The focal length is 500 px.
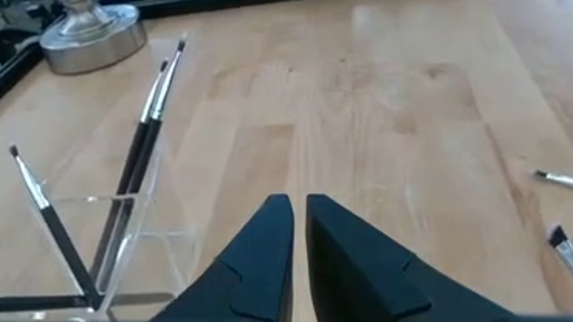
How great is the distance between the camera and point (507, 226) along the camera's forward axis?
12.35 inches

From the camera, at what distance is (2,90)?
0.59 metres

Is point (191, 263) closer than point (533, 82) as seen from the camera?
Yes

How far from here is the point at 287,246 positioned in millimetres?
81

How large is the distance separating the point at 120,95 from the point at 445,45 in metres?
0.35

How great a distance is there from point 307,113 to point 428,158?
4.71 inches

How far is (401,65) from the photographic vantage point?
49.3cm

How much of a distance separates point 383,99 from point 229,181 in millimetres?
158

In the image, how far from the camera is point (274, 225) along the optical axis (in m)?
0.09

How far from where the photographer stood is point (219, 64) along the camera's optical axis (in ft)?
1.85

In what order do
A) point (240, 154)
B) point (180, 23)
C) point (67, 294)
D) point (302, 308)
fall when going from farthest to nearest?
1. point (180, 23)
2. point (240, 154)
3. point (67, 294)
4. point (302, 308)

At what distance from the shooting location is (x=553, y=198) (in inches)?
12.82

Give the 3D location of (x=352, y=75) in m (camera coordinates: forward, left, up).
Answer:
(0.494, -0.063, 0.085)

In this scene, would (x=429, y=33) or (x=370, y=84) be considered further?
(x=429, y=33)

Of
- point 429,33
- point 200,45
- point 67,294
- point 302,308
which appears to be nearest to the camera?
point 302,308

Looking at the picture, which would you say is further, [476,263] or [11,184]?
[11,184]

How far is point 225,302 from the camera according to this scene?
63mm

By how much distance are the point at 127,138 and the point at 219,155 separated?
0.10m

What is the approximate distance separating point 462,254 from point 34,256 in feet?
0.94

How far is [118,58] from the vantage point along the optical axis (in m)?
0.61

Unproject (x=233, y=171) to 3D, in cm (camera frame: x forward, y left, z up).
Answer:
(39.8, 4.3, -0.8)

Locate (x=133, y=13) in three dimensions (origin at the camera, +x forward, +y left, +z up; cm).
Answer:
(63.7, 20.2, 19.5)

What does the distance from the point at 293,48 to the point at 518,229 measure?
33.4cm
